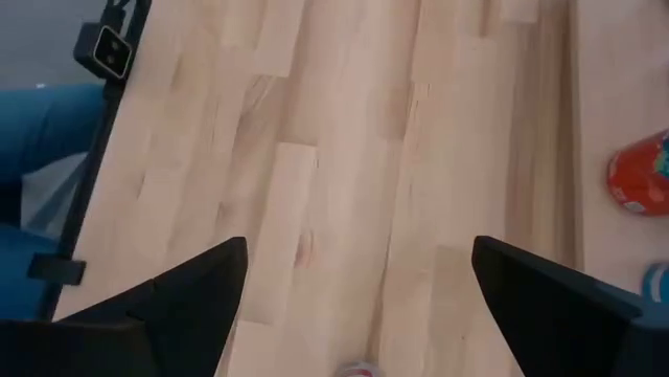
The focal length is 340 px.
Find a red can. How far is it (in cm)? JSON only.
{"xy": [639, 172], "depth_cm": 26.1}
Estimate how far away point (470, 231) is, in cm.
34.3
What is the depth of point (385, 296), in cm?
33.6
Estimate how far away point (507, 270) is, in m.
0.089
